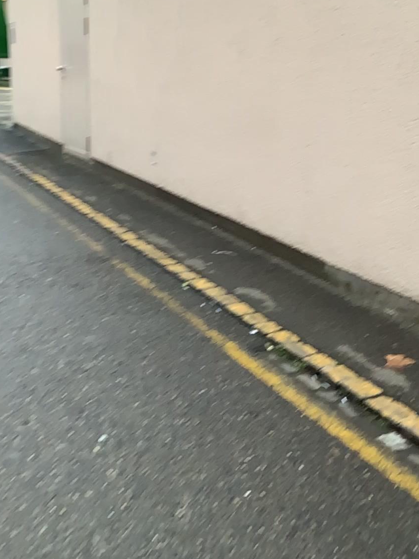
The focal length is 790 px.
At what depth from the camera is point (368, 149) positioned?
171 inches

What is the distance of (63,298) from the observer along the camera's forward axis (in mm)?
4504

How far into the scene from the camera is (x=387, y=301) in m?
4.42

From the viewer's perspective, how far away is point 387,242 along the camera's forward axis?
14.1ft

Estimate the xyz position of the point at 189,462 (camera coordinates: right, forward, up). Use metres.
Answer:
(-0.07, 2.90, -0.65)

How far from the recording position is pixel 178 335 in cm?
409

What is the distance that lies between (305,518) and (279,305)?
6.52 feet

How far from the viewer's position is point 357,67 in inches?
171

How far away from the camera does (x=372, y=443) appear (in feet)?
10.2

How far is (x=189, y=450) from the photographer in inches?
117

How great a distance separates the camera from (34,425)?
3076 mm

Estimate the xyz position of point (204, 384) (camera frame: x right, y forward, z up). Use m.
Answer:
(-0.02, 3.56, -0.46)

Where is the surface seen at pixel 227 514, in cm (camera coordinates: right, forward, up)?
(6, 260, -74)
